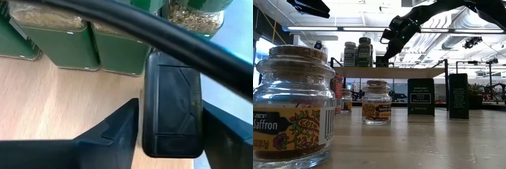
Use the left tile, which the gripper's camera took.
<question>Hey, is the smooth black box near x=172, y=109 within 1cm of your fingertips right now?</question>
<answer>no</answer>
